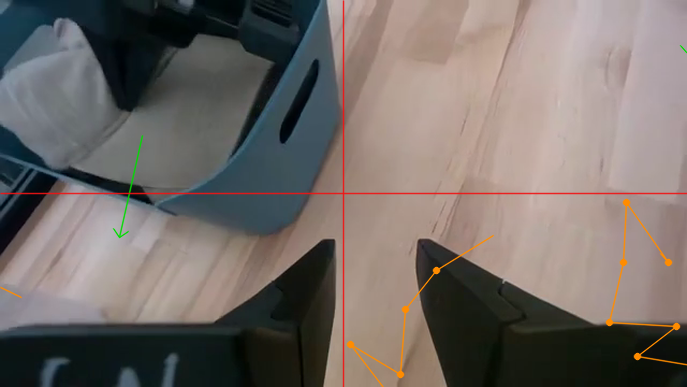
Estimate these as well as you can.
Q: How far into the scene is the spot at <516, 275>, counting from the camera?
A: Maybe 236 mm.
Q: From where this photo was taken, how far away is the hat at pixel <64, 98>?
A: It's roughly 226 mm from the lens.
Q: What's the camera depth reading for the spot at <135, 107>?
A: Depth: 231 mm.
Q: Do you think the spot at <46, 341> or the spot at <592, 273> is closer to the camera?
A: Going with the spot at <46, 341>.
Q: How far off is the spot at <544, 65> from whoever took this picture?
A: Looks like 296 mm.
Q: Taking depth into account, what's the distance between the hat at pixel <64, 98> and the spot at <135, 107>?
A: It's about 44 mm.
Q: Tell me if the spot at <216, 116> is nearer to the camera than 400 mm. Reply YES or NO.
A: YES
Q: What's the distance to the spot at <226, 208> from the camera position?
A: Looks like 213 mm.
